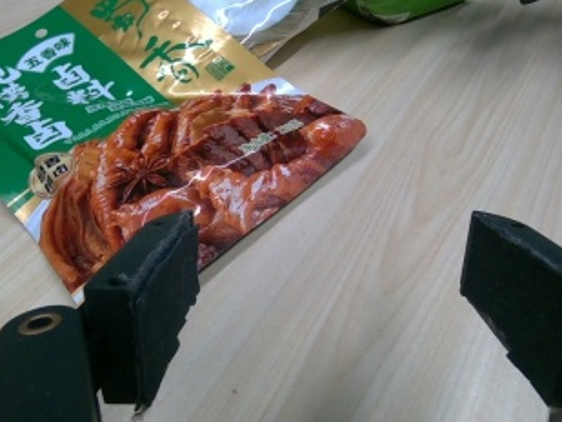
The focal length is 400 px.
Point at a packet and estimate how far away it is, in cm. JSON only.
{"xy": [119, 117], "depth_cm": 21.7}
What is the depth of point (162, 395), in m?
0.142
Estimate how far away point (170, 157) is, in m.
0.198
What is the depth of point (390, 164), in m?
0.214
